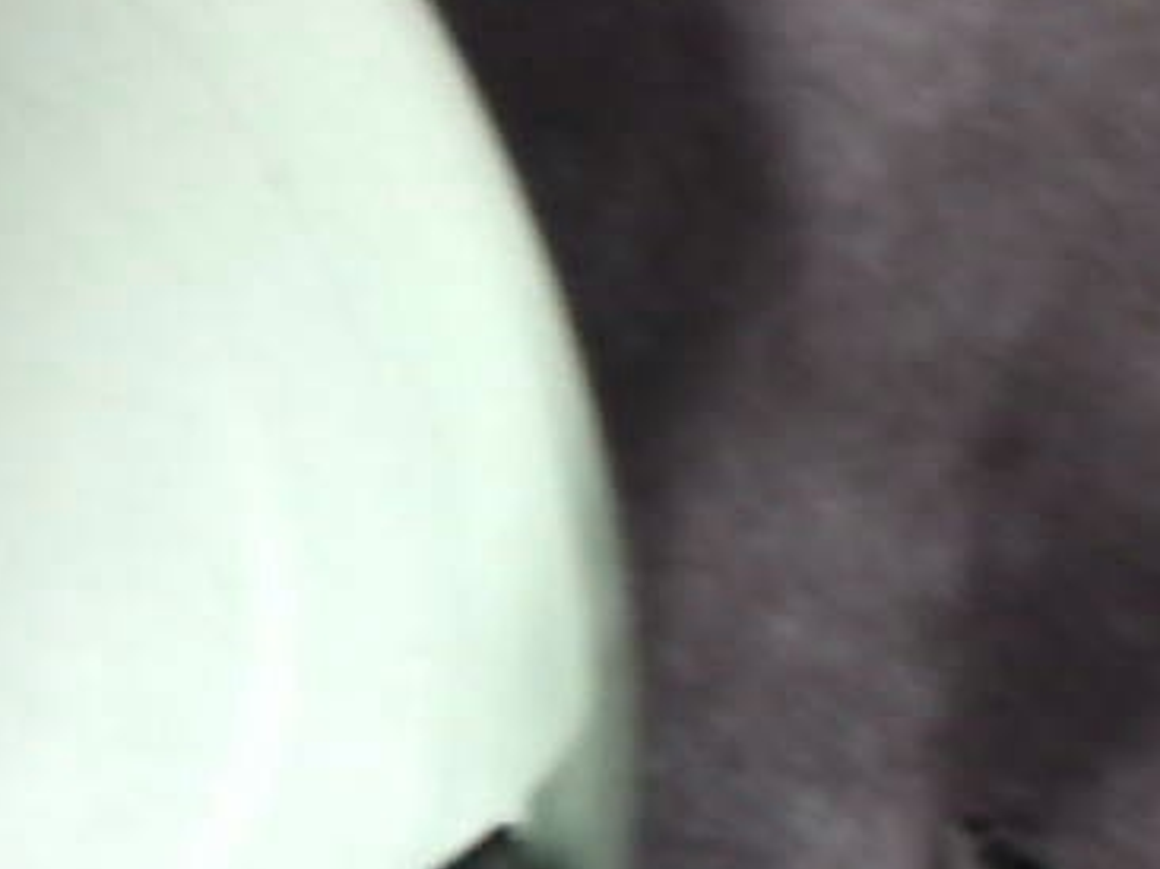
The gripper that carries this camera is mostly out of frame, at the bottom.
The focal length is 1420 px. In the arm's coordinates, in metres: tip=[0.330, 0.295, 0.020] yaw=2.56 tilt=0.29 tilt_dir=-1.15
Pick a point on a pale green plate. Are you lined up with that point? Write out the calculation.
Pale green plate: at (74, 464)
Spot straight below the gripper: (778, 830)
Error right in the image ~ -0.073 m
Error up in the image ~ 0.033 m
Image right, in the arm's axes = (cos(yaw), sin(yaw)) = (cos(2.56), sin(2.56)) = (-0.836, 0.549)
Image up, in the arm's axes = (-sin(yaw), cos(yaw)) = (-0.549, -0.836)
Move = error right * image right + error up * image up = -0.073 * (-0.836, 0.549) + 0.033 * (-0.549, -0.836) = (0.043, -0.068) m
Target = tip + move = (0.330, 0.295) + (0.043, -0.068) = (0.373, 0.227) m
Distance to move = sqrt(0.043**2 + (-0.068)**2) = 0.080 m
Lined up (within 0.02 m)? 0.080 >= 0.02, so no
